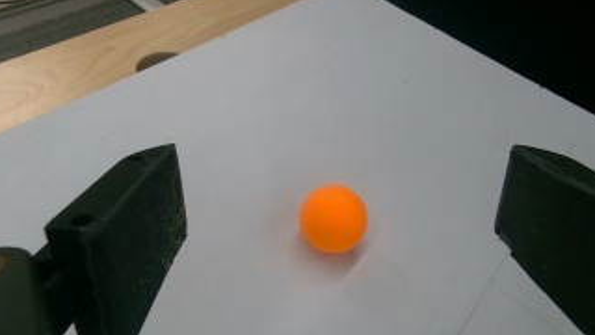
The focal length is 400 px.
width across the ball ... 4 cm
the ball range from camera ... 22 cm
